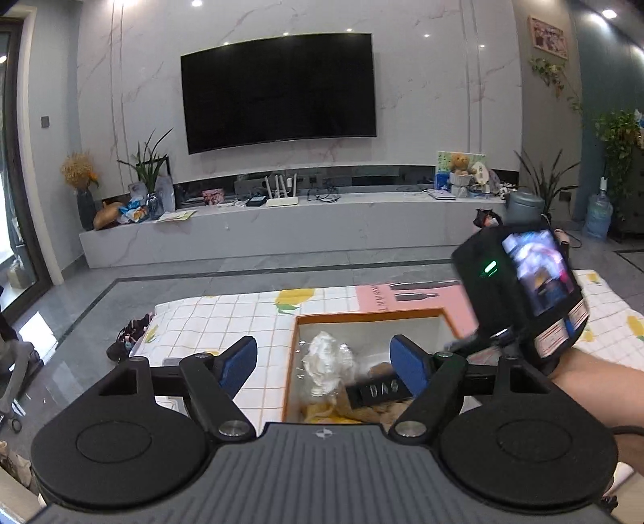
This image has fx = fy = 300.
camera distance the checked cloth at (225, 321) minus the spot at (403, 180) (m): -1.3
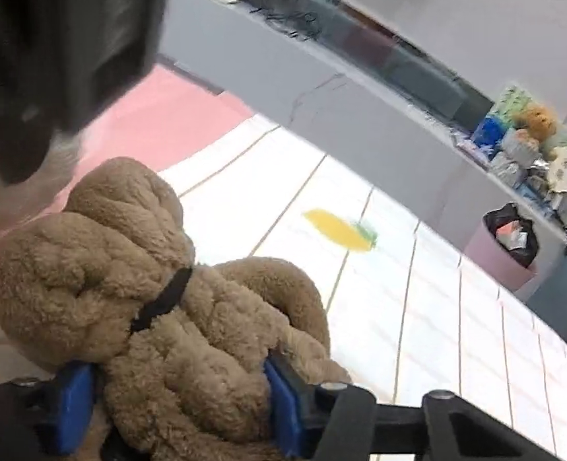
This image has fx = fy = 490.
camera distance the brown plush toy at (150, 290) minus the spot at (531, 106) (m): -1.4
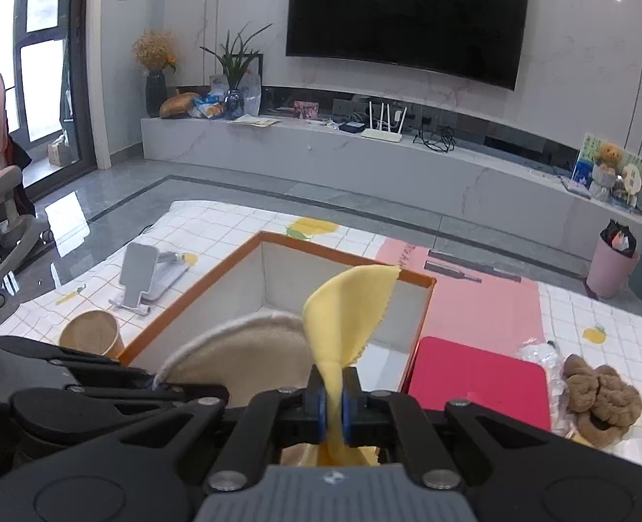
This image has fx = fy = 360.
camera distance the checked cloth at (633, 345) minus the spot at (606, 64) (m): -0.7
